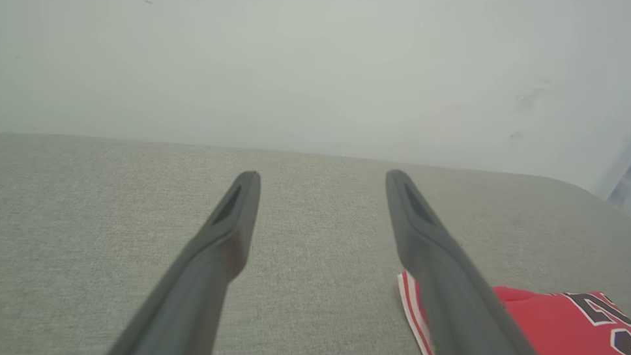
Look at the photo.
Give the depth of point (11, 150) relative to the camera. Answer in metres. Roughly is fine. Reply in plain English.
The distance from the camera to point (11, 150) comes out to 0.37 m.
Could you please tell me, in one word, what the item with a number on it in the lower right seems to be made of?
Fabric
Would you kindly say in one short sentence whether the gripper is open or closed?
The gripper is open.
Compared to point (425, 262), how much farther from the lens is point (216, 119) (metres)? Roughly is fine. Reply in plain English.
The depth of point (216, 119) exceeds that of point (425, 262) by 0.56 m.
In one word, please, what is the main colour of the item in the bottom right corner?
Red
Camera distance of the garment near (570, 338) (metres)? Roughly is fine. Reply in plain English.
The garment near (570, 338) sits 0.23 m from the camera.
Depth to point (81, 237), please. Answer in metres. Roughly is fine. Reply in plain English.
The z-distance from the camera to point (81, 237) is 0.27 m.
